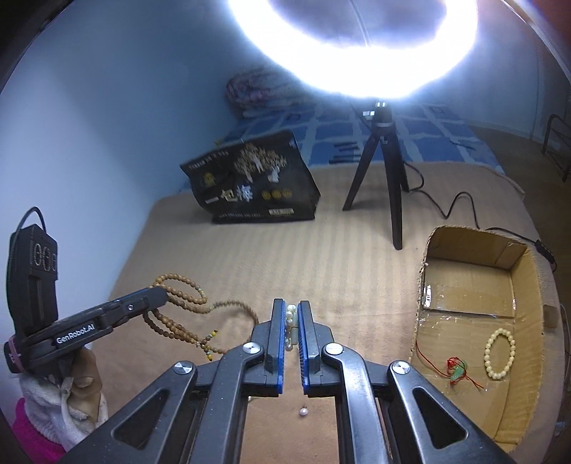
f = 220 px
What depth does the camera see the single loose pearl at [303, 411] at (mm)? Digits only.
202
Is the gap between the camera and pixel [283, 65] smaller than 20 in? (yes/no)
yes
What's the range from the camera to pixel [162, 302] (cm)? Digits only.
17.3
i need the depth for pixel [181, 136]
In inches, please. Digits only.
26.9
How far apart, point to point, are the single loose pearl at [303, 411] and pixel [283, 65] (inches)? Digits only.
15.6
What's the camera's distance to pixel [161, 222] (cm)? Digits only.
55.1
